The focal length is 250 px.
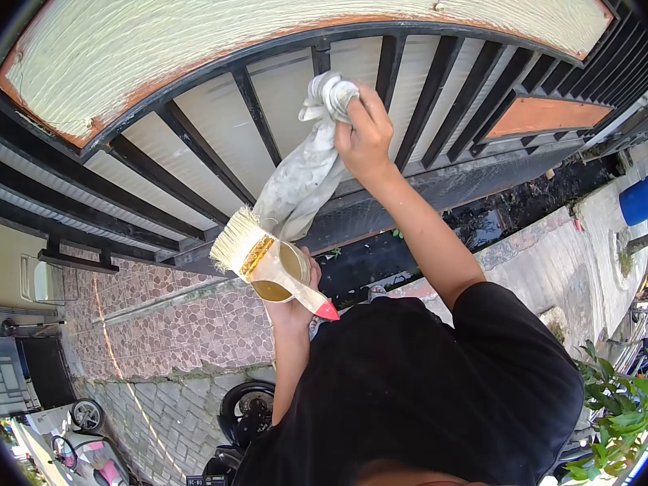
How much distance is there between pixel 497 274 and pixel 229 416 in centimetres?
192.8

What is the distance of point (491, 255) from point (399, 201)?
4.933ft

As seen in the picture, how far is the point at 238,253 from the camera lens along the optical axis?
1.014 feet

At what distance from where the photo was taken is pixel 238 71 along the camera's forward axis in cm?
21.5

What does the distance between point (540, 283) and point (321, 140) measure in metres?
1.97

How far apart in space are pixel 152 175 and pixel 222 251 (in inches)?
7.45

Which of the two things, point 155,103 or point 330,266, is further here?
point 330,266

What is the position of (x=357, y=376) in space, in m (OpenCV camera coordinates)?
(0.041, 0.166, 0.276)

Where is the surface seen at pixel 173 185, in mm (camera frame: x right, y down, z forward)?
(-280, -107, 395)

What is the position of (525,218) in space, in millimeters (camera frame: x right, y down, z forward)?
(1810, -227, 1700)

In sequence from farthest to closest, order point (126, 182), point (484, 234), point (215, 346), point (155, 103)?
point (484, 234) → point (215, 346) → point (126, 182) → point (155, 103)

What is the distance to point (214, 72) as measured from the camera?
0.658 feet

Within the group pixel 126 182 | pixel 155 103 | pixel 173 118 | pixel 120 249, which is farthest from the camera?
pixel 120 249

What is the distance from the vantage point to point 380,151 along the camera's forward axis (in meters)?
0.30

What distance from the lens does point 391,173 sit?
1.128 ft

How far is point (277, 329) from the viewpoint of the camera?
0.41 metres

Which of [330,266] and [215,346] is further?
[330,266]

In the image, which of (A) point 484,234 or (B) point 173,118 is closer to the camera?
(B) point 173,118

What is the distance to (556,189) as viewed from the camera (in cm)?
172.9

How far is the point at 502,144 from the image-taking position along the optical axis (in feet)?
2.23

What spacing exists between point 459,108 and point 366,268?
4.755 feet

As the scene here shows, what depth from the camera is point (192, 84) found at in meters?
0.20

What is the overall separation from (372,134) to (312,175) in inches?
5.48
